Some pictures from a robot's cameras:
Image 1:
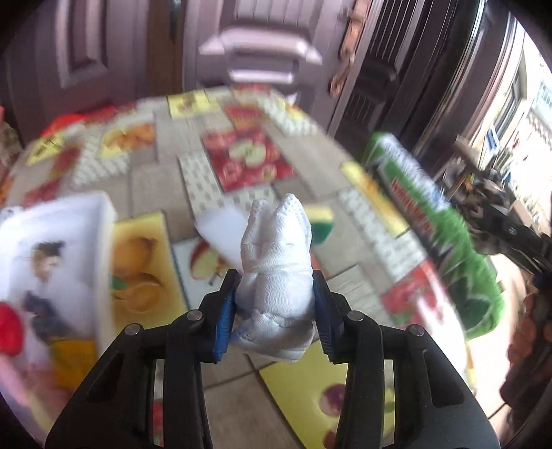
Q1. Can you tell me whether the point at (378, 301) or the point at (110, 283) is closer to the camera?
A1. the point at (110, 283)

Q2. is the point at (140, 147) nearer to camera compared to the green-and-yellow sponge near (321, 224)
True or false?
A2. false

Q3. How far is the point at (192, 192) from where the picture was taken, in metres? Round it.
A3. approximately 0.28 m

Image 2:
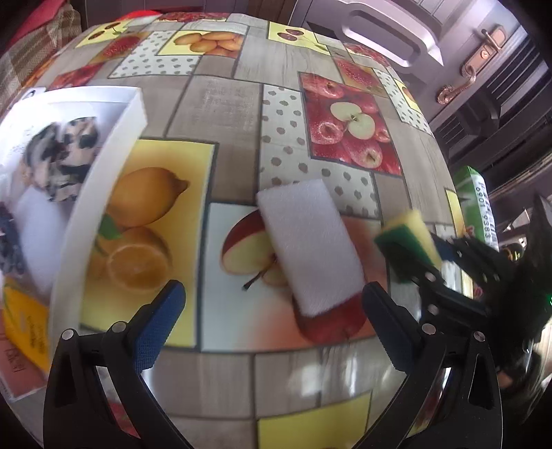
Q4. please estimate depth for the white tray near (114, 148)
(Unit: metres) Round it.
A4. approximately 0.11 m

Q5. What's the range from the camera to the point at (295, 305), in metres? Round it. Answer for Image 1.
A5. approximately 0.09 m

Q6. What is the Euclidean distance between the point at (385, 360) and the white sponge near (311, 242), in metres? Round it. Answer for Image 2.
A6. approximately 0.13 m

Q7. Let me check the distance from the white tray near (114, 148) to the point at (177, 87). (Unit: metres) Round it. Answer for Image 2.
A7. approximately 0.12 m

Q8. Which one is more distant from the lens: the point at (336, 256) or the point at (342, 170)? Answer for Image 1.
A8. the point at (342, 170)

